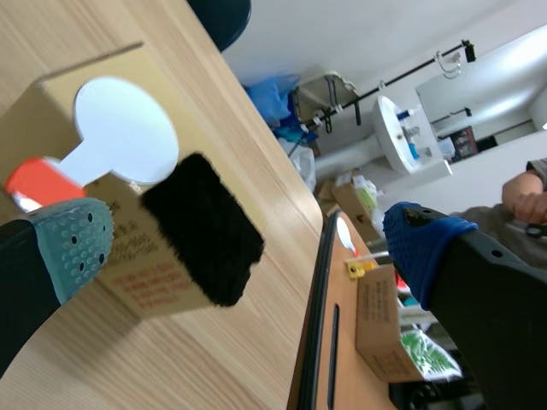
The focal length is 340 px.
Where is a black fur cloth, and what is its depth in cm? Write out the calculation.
Pixel: (214, 238)
Opposite edges: (169, 177), (245, 283)
Span in pixels = √((245 - 169)² + (283 - 177)²) = 130 px
Actual span ≈ 8.9 cm
Depth = focal length · actual span / span in pixels = 340 · 8.9 / 130 = 23.3 cm
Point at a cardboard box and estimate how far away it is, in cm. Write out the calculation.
Pixel: (379, 345)
Opposite edges: (365, 273), (394, 381)
Span in pixels = √((394 - 365)² + (381 - 273)²) = 112 px
Actual span ≈ 20.6 cm
Depth = focal length · actual span / span in pixels = 340 · 20.6 / 112 = 62.5 cm
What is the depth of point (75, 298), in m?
0.24
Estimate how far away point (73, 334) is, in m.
0.24
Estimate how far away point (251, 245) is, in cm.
25.3
